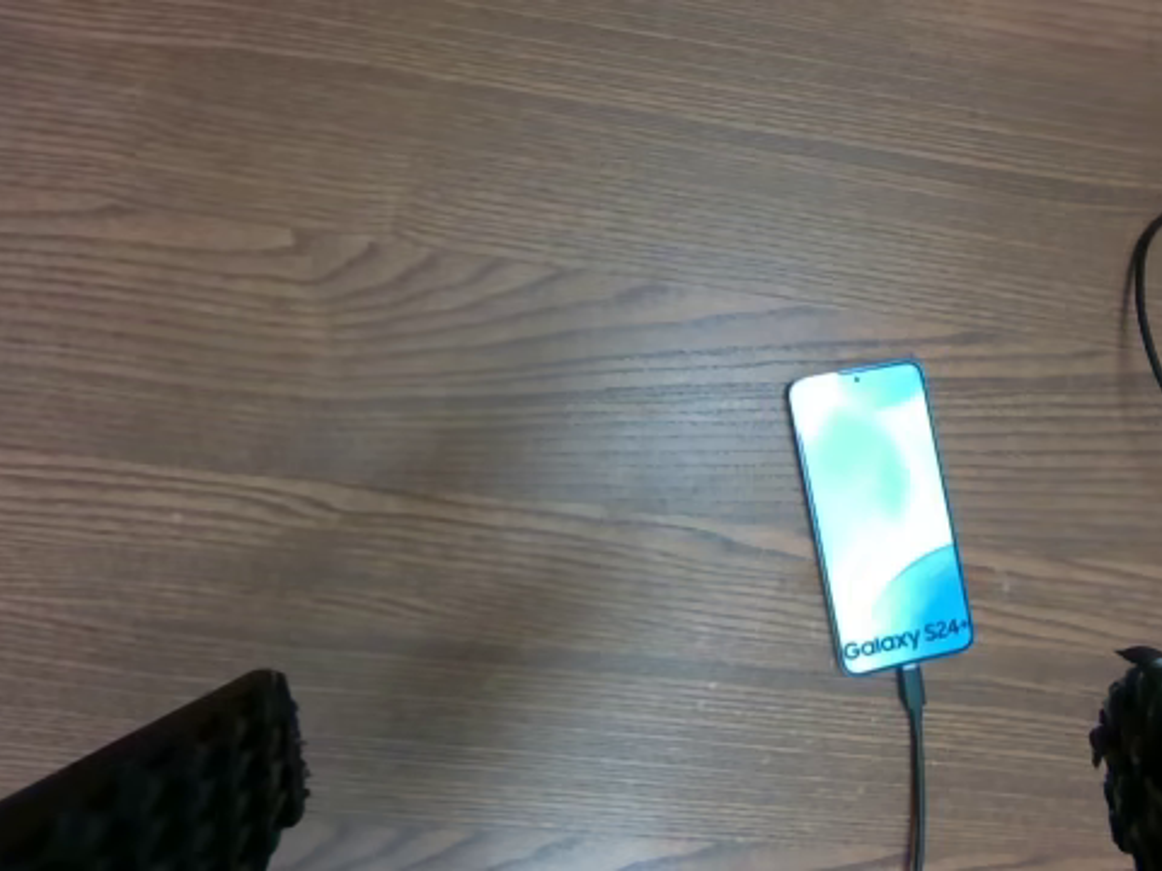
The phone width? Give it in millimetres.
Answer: 74 mm
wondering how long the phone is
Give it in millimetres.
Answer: 156 mm
